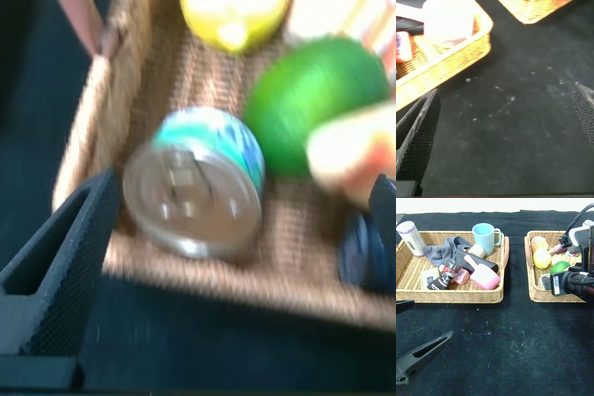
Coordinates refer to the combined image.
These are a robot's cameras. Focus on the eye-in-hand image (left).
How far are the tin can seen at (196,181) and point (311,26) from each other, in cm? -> 12 cm.
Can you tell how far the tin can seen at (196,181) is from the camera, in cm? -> 15 cm.
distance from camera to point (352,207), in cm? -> 21 cm.
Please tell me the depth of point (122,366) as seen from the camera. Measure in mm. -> 199 mm.
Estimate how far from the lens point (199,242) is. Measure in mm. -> 156 mm.
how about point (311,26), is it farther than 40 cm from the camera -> No.
